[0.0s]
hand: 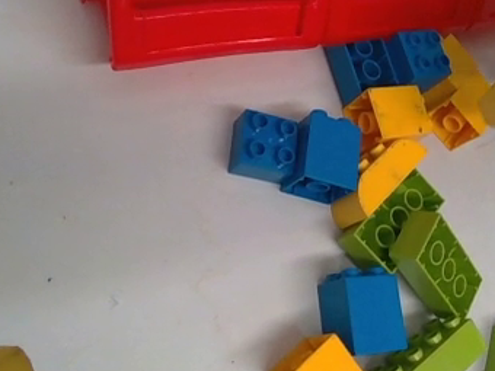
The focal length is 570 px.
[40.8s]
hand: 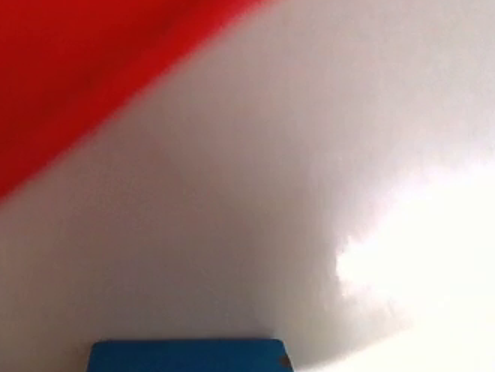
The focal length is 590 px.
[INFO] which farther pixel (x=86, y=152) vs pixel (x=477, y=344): pixel (x=477, y=344)
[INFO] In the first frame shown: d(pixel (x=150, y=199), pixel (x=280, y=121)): 3 in
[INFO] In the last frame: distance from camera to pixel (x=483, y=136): 4 in
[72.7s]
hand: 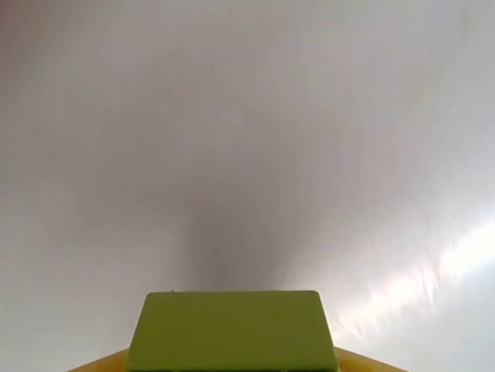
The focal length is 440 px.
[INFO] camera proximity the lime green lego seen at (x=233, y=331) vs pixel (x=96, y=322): the lime green lego seen at (x=233, y=331)
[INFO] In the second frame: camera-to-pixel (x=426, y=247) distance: 4 in
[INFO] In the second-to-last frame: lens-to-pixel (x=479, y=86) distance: 4 in
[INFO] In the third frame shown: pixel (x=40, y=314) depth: 6 in
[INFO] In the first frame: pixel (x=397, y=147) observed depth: 13 in
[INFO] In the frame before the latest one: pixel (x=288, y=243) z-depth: 4 in
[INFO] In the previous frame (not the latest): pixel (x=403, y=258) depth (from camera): 4 in
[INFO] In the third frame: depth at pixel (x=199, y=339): 3 in
